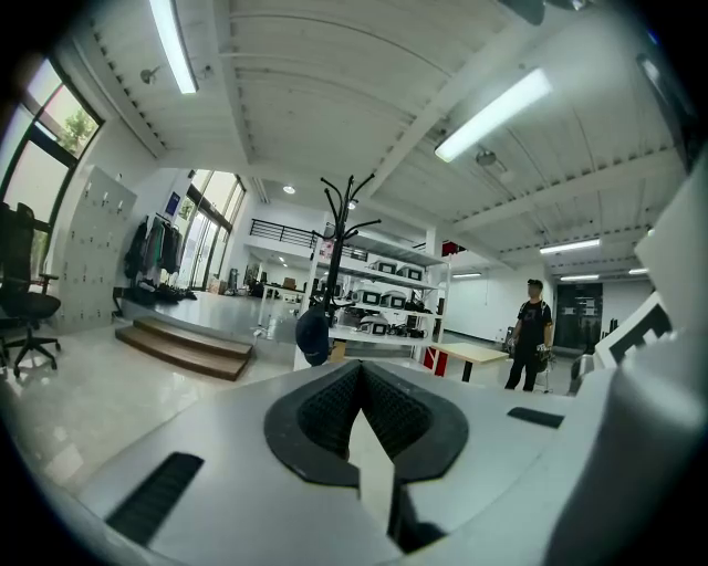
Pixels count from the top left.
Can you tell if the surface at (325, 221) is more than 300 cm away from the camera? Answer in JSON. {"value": false}
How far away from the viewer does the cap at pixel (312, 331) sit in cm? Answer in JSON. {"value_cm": 62}
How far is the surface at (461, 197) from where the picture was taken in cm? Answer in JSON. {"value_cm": 220}
